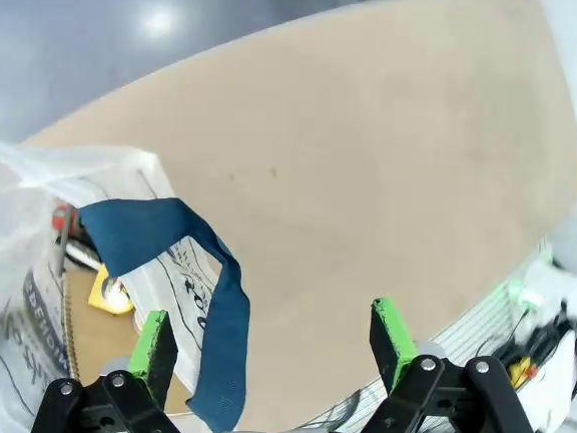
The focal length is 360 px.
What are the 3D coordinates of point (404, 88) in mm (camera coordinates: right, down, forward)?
(188, -206, 543)

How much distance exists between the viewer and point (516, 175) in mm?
646

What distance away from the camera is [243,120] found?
1.572 ft

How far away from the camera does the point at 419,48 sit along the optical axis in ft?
1.778

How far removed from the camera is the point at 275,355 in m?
0.537

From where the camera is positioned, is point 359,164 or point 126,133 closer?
point 126,133

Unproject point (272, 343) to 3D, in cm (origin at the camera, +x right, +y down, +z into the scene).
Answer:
(-2.3, 19.4, 53.3)

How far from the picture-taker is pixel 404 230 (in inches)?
22.66

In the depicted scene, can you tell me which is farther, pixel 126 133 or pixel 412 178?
pixel 412 178

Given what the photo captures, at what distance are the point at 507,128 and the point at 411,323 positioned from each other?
0.428 meters

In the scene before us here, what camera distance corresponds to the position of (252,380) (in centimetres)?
53.1

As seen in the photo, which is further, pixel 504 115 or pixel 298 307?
pixel 504 115

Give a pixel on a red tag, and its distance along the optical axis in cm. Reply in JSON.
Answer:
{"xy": [59, 218], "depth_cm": 41.6}

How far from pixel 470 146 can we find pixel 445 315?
1.040 feet

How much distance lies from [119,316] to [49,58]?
1.204 metres

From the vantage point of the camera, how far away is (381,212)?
0.558 meters

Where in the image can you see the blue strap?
(228, 328)

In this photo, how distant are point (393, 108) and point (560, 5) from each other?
44.45 inches

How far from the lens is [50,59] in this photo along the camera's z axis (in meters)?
1.097
